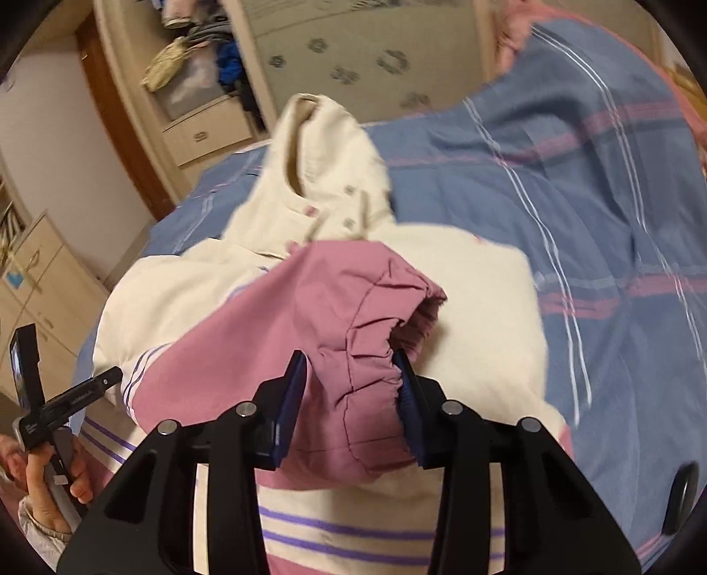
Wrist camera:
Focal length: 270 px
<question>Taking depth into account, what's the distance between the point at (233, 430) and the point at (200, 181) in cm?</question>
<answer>Close to 82.7 cm.</answer>
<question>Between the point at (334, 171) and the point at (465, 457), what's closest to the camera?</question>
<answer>The point at (465, 457), it seems.</answer>
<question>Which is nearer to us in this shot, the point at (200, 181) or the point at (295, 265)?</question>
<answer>The point at (295, 265) is in front.</answer>
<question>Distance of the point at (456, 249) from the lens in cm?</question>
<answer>Estimated at 26.4 cm.</answer>
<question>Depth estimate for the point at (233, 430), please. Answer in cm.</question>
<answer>Somewhere near 6.3 cm.</answer>
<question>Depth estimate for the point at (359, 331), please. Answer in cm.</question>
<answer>Looks like 10.9 cm.</answer>
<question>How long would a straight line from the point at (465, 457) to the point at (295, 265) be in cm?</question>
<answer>My estimate is 11.5 cm.</answer>
